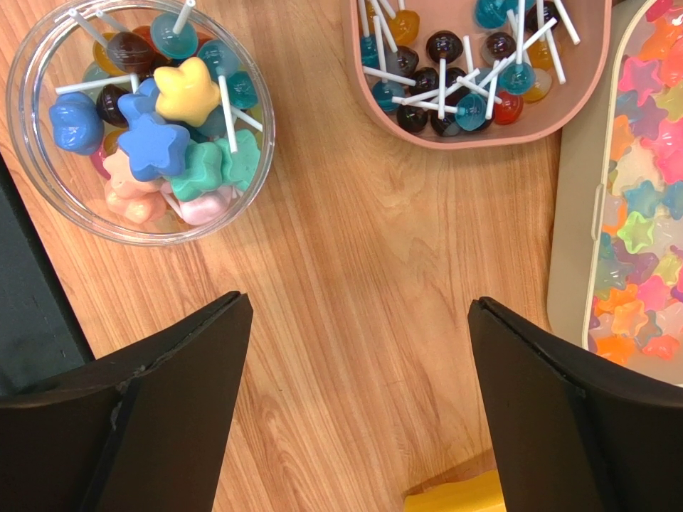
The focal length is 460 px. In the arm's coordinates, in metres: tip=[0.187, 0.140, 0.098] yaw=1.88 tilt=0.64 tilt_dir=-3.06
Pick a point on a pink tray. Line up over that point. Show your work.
Pink tray: pixel (548, 114)
Spot straight below the gripper: (331, 245)
Error right in the picture ≈ 0.093 m
Error up in the picture ≈ 0.063 m
Picture right, in the arm's axes = (cos(yaw), sin(yaw)) = (cos(1.88), sin(1.88)) = (-0.304, 0.953)
Picture up, in the arm's axes = (-sin(yaw), cos(yaw)) = (-0.953, -0.304)
Move = error right × picture right + error up × picture up = 0.093 × (-0.304, 0.953) + 0.063 × (-0.953, -0.304) = (-0.088, 0.069) m
Target = tip + move = (0.187, 0.140) + (-0.088, 0.069) = (0.099, 0.209) m
Distance to move = √((-0.088)² + 0.069²) = 0.112 m
Lined up already (within 0.02 m)? 0.112 ≥ 0.02, so no
